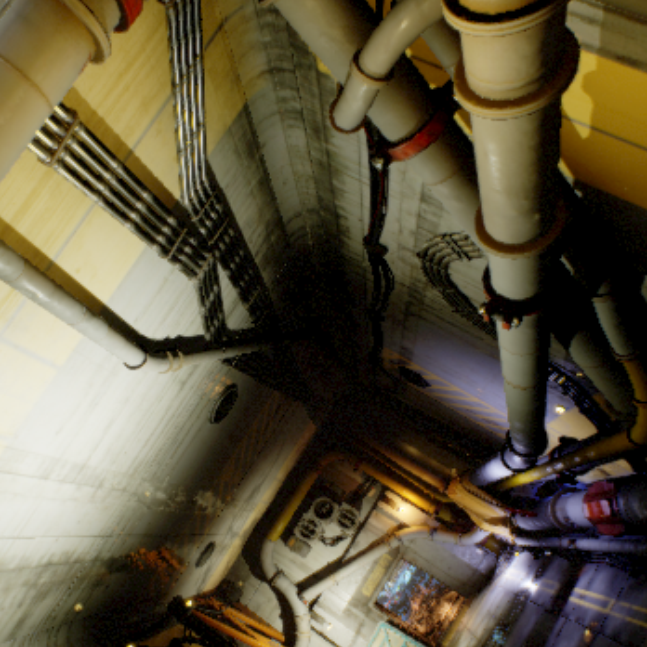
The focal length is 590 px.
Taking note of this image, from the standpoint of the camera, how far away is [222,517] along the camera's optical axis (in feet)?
49.6

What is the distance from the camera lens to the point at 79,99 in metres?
4.59

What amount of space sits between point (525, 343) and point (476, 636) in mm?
12671

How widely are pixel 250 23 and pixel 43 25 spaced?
2.86 meters

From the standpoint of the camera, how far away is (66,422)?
6445 mm

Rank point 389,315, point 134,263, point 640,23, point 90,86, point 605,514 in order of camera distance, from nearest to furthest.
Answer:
1. point 640,23
2. point 90,86
3. point 134,263
4. point 605,514
5. point 389,315

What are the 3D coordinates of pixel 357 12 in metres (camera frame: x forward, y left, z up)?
(4.65, -0.21, 2.23)

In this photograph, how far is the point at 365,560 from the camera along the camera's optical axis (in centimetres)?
1899

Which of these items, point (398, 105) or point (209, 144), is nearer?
point (398, 105)

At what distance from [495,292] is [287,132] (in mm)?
3506

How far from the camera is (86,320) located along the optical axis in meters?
5.45

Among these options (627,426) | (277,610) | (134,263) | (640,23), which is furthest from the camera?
(277,610)

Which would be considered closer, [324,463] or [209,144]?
[209,144]

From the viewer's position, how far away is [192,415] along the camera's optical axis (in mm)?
9760

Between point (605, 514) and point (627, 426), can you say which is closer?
point (627, 426)

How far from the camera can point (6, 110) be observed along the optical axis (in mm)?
3440

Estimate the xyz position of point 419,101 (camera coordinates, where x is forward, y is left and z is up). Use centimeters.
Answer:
(504, -72, 172)

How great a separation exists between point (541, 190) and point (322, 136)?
374 centimetres

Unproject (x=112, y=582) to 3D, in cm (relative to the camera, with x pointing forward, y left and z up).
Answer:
(1024, 393, -483)

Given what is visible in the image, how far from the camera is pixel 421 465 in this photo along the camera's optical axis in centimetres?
1962

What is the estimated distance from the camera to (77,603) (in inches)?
363

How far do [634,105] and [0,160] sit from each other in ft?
14.2

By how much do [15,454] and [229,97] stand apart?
14.3 ft
